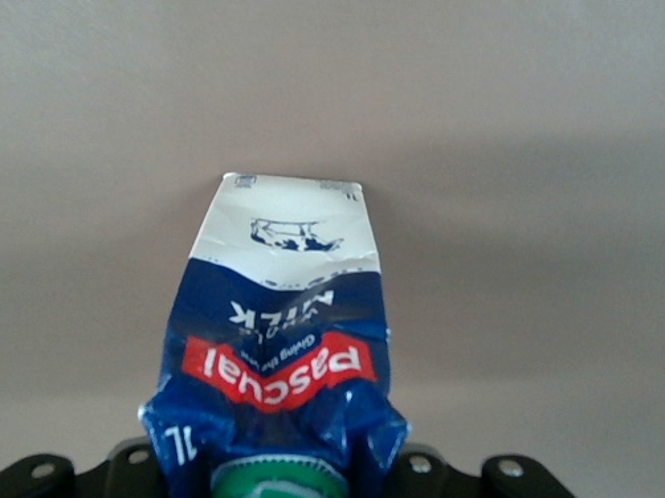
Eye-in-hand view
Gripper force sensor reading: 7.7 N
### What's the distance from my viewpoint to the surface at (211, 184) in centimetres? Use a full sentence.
The camera's distance to the surface at (211, 184) comes out to 28.3 cm.

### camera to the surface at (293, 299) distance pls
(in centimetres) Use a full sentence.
The distance from the camera to the surface at (293, 299) is 17.7 cm.

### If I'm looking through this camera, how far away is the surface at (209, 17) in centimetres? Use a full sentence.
The surface at (209, 17) is at a depth of 25.4 cm.

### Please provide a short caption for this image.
A one-litre carton of Pascual milk seen upside down from a robot's gripper camera.

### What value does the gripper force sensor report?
7.7 N

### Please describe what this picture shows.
A blue and white Pascual milk carton with a green cap lies against a plain greyish-beige surface, with black gripper parts visible along the bottom edge.

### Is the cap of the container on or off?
On

